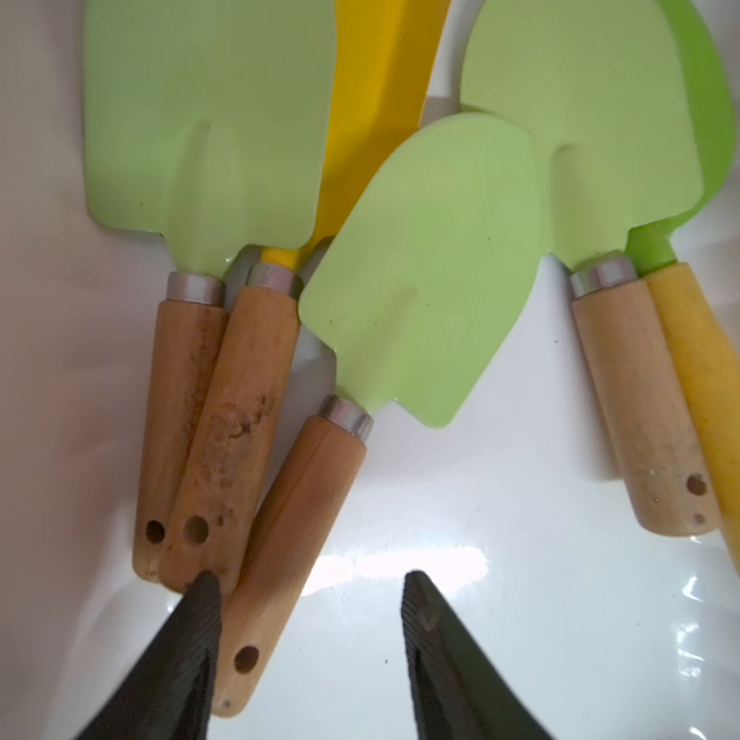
Along the approach direction, how far is the storage box at pixel (581, 674) past the fingertips? Report lengths in millimetres.
Answer: 30
The storage box at pixel (581, 674), left or right of the fingertips, and how much? Report lengths in millimetres.
Answer: right: 106
